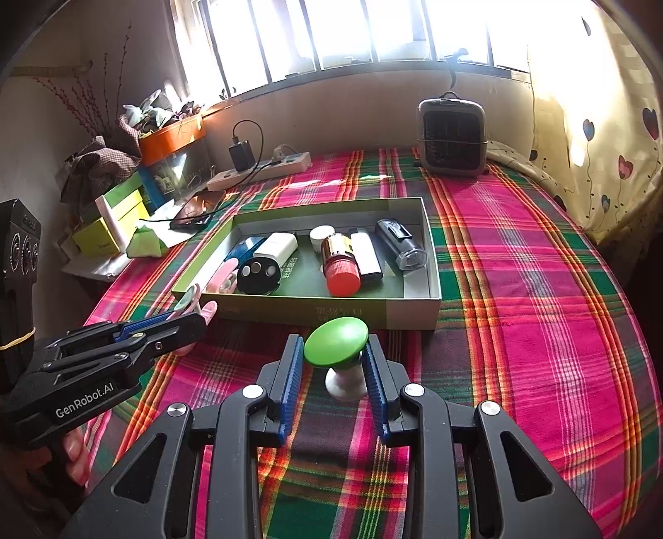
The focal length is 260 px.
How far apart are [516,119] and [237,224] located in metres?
0.64

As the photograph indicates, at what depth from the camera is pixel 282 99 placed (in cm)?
53.0

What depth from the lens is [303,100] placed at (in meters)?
0.52

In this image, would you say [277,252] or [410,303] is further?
[277,252]

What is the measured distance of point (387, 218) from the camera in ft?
0.88

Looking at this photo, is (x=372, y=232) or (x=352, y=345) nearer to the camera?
(x=352, y=345)

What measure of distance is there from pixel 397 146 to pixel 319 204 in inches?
15.14

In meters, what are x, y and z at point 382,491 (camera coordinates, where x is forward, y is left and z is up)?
(0.105, -0.030, -0.120)

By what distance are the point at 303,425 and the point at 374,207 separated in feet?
0.74

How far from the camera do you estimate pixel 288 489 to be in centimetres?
11.2

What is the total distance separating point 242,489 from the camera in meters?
0.04

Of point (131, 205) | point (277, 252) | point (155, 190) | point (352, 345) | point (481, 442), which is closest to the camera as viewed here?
point (481, 442)

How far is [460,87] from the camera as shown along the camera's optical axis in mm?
396

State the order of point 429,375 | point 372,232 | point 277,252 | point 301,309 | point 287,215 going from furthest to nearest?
point 287,215
point 372,232
point 277,252
point 301,309
point 429,375

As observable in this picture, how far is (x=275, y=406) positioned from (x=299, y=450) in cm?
8.8

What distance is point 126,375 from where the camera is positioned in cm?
7.4

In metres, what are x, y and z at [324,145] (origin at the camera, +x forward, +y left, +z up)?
(0.590, 0.014, 0.339)

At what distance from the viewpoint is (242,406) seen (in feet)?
0.23

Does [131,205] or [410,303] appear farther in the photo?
[131,205]

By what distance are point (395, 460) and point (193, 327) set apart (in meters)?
0.15

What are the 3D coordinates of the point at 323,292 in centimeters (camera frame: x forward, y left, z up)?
(22.9, 0.6, -1.3)

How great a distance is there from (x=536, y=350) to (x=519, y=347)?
0.053 ft

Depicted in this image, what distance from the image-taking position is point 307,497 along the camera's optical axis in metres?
0.11
